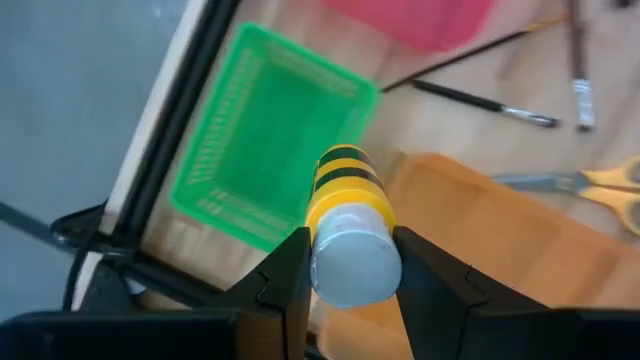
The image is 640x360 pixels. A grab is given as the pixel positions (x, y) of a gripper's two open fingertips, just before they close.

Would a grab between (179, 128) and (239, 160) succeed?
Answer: Yes

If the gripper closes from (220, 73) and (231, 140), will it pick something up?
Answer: No

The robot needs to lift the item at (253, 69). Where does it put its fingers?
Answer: [[195, 95], [256, 119]]

